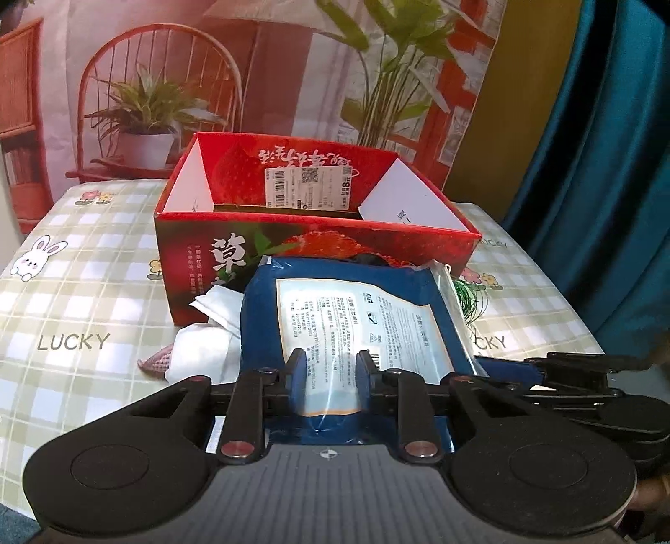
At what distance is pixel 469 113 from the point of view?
1.931 ft

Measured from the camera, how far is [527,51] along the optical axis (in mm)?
478

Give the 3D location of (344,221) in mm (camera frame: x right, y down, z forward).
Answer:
(13, -51, 251)

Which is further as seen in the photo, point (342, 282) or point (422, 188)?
point (422, 188)

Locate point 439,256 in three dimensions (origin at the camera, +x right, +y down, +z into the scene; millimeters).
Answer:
(109, -28, 298)

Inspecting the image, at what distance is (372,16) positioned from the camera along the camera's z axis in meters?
0.438

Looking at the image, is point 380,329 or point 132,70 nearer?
point 380,329

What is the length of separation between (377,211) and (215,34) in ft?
1.512

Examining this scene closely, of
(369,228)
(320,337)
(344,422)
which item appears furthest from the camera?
(369,228)

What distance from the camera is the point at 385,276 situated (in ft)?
0.731

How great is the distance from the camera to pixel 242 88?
0.515 m

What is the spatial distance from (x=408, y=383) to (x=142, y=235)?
1.337 ft

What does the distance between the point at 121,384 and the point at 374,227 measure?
0.260 meters

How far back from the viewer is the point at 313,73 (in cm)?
51.3

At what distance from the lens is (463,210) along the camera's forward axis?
672 mm

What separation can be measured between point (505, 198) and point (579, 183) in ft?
0.833

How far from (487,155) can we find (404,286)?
2.129ft

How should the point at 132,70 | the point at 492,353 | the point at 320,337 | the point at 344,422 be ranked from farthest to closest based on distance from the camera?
the point at 132,70 > the point at 492,353 > the point at 320,337 > the point at 344,422

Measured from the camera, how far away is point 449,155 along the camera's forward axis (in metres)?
0.662

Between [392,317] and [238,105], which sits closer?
[392,317]

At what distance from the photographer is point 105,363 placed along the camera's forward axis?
23.4cm

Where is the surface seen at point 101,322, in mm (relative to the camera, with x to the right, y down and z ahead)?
(-235, 39, 265)

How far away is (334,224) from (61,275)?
33.9 centimetres
